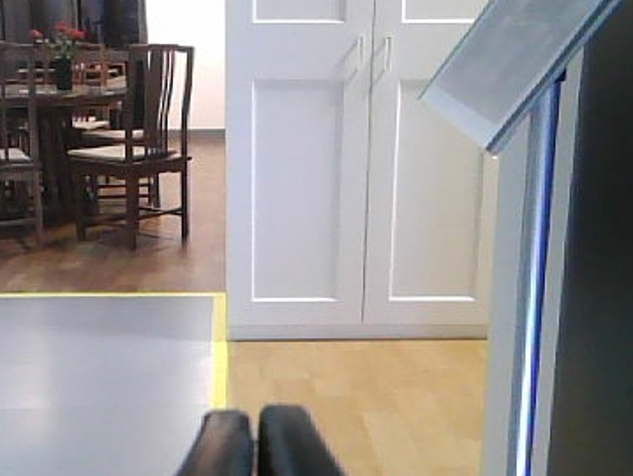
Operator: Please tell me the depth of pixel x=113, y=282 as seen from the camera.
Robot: About 3.5 meters
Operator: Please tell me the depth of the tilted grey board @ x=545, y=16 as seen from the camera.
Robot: About 0.7 meters
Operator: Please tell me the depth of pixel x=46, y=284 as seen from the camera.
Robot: About 3.5 meters
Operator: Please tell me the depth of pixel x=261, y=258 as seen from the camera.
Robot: About 2.9 meters
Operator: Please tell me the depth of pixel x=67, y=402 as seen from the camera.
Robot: About 2.4 meters
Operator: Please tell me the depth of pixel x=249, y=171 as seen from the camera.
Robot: About 2.8 meters
